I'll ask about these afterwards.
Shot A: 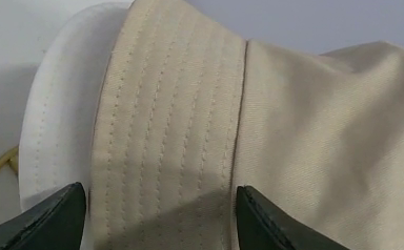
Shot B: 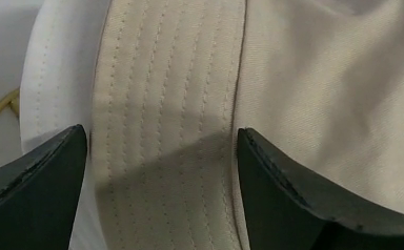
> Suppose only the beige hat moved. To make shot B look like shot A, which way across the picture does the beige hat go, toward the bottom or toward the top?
toward the bottom
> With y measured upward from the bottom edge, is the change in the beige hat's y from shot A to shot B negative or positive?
positive
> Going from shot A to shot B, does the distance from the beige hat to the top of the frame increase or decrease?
decrease
